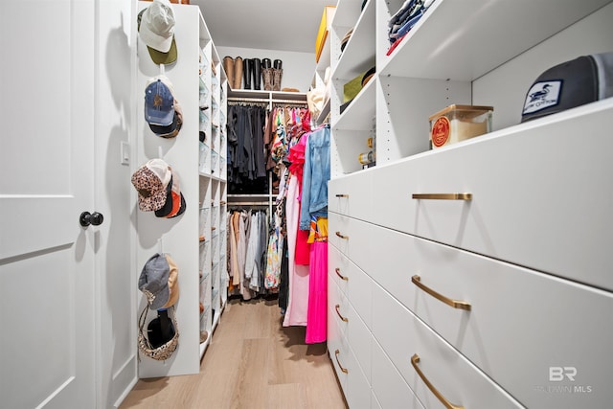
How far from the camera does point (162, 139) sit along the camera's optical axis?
4.34 ft

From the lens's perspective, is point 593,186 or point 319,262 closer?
point 593,186

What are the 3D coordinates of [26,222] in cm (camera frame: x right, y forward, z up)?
(-90, 76, -6)

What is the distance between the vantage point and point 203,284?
1.62m

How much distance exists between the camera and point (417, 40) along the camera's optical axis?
0.68 metres

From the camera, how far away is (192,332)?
1.37 meters

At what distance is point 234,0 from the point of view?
6.49ft

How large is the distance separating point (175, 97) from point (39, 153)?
693mm

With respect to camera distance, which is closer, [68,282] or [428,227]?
[428,227]

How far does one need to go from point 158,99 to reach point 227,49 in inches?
76.9

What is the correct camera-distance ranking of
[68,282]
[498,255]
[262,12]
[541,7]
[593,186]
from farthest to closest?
[262,12] → [68,282] → [541,7] → [498,255] → [593,186]

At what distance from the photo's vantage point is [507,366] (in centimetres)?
34

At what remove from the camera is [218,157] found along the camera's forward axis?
1.96 meters

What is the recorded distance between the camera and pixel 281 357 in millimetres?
1543

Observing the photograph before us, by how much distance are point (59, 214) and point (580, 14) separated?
1631 millimetres

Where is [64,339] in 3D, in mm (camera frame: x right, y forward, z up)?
(-926, 902, -517)

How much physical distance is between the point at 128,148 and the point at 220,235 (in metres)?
1.01

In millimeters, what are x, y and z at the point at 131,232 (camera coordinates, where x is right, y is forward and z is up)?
(-971, 1309, -154)

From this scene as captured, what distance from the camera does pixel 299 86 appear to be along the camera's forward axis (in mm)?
2811

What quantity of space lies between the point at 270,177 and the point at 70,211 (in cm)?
168

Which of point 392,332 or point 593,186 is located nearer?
point 593,186

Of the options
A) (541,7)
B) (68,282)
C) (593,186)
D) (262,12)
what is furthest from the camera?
(262,12)

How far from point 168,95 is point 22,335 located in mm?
1068
